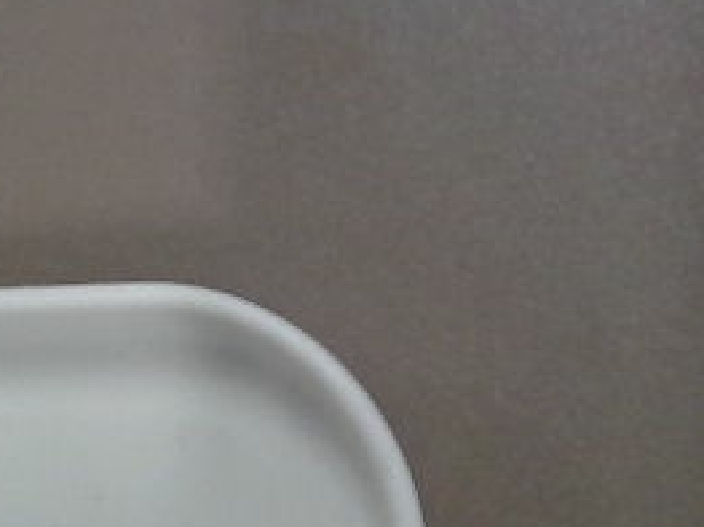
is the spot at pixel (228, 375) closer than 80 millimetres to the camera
no
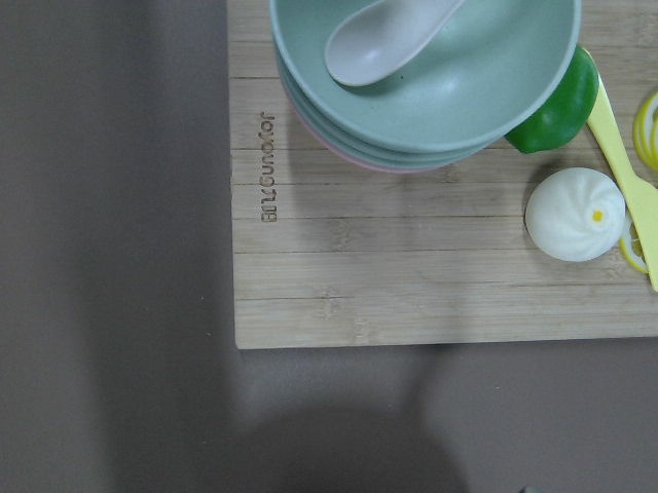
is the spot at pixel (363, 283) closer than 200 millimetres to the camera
no
